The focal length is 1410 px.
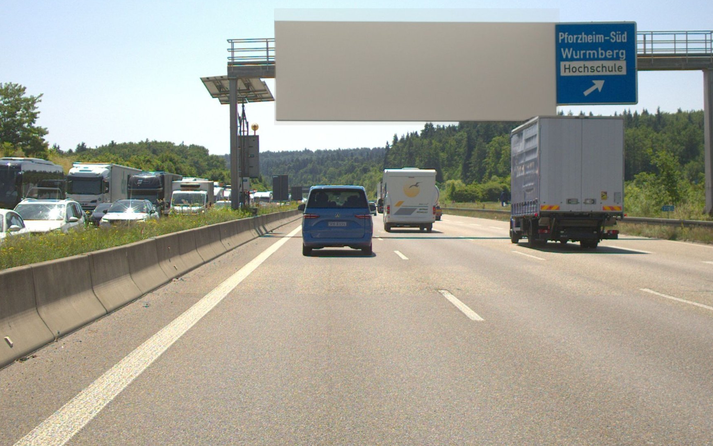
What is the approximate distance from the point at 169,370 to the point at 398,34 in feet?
160

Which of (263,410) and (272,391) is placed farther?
(272,391)

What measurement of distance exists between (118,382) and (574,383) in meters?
3.66

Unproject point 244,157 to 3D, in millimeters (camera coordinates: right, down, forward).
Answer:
(-4778, -2755, 59961)

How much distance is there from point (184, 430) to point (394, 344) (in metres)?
5.35

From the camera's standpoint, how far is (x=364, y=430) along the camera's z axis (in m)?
9.03

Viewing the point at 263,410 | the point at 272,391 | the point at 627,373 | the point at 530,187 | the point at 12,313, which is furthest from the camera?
the point at 530,187

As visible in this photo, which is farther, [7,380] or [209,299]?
[209,299]

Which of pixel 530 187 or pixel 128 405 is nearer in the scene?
pixel 128 405

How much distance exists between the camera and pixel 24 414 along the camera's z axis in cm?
977

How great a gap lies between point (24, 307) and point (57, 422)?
168 inches

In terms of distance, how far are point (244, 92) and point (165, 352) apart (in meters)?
47.3

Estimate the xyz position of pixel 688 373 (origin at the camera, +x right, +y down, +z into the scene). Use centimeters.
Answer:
(281, 126, 1196)

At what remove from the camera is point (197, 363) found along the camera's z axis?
12566 mm

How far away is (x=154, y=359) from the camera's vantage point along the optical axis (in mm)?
12889

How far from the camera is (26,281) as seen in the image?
1367 centimetres

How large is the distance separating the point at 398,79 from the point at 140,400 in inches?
1973

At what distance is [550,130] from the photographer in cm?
4241

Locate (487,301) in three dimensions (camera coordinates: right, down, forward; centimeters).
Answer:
(186, 111, 1994)

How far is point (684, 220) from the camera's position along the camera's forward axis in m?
58.1

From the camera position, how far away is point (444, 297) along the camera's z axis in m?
20.6

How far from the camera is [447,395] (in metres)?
10.6

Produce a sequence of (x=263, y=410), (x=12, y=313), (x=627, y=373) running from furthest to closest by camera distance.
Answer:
(x=12, y=313)
(x=627, y=373)
(x=263, y=410)
